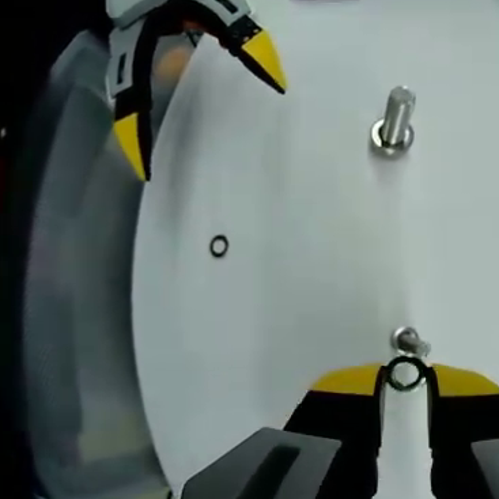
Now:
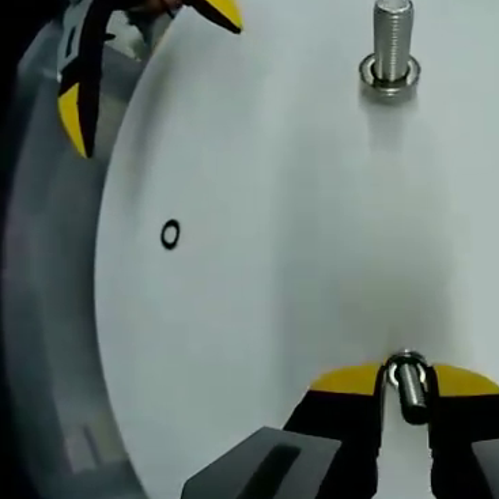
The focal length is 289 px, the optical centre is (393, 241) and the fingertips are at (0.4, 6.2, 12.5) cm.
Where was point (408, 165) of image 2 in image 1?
[406, 207]
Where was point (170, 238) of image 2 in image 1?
[219, 249]
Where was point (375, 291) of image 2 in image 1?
[381, 300]
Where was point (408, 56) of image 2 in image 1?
[407, 125]
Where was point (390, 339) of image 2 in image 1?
[390, 342]
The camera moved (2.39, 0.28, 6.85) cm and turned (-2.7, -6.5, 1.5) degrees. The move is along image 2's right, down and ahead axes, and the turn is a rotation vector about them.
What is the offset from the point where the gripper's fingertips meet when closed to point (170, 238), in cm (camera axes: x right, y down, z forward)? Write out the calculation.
Same point in image 1: (219, 249)
Lens distortion: too large to triangulate
Depth ≈ 14.2 cm
Right of the camera ≈ -14.0 cm
Down from the camera ≈ -0.2 cm
Offset = (right, down, depth) - fingertips = (-14.0, -0.2, 14.2) - (0.4, 6.2, 12.5) = (-14.4, -6.4, 1.7) cm
Between the fingers? no
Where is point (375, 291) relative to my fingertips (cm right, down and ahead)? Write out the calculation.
Same point in image 1: (381, 300)
Lens distortion: small
With the camera's turn undone = (381, 300) rotated by (2.7, 6.5, -1.5) degrees = (415, 286)
Disparity in x = 415 - 375 = 40 px
Pixels from centre = 415 - 393 = 22 px
Depth = (focal length · move right - pixels from centre · move ahead) / disparity = (289 · 2.39 - 22 · 6.85) / 40 = (690.71 - 150.7) / 40 = 540.01 / 40 = 13.5 cm
Right of the camera = (x - centre x) · depth / focal length = (375 - 393) · 13.5 / 289 = -0.8 cm
Down from the camera = (y - centre y) · depth / focal length = (291 - 241) · 13.5 / 289 = 2.3 cm
Offset = (right, down, depth) - fingertips = (-0.8, 2.3, 13.5) - (0.4, 6.2, 12.5) = (-1.2, -3.9, 1.0) cm
Between the fingers? no
